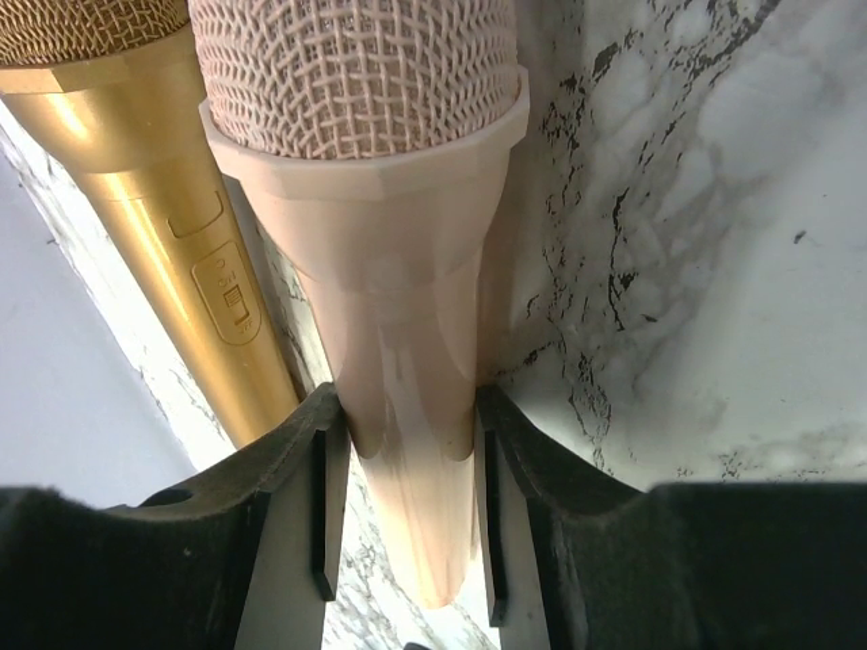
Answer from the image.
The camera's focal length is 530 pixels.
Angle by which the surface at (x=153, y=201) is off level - 56 deg
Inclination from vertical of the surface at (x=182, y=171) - 12 deg
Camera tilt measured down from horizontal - 37 deg
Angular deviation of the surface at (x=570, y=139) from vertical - 90 deg
